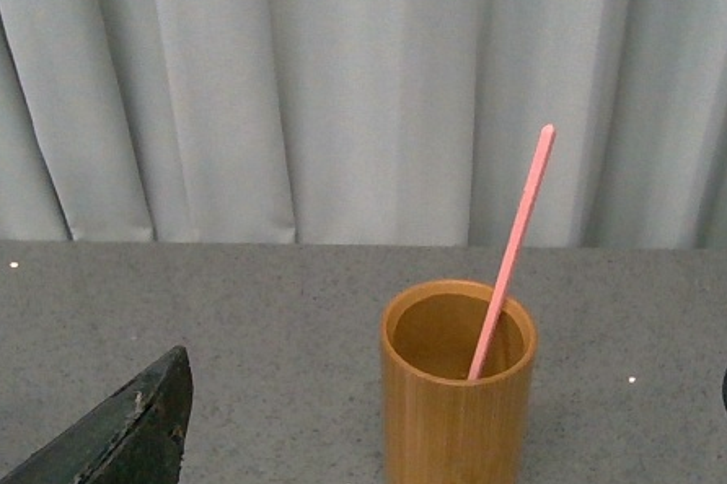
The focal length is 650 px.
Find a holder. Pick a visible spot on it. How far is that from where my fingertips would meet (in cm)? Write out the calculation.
Where the fingertips would meet: at (442, 363), depth ≈ 10.0 cm
Holder: at (460, 429), depth ≈ 32.3 cm
Forward = object depth - fingertip depth = 32.3 - 10.0 = 22.3 cm
Right of the fingertips ≈ 2.6 cm
Down from the fingertips ≈ 8.3 cm
Distance = √(forward² + right² + down²) = √(22.3² + 2.6² + 8.3²) = 23.9 cm
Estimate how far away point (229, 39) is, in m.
0.526
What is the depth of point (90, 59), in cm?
54.3
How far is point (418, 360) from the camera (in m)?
0.388
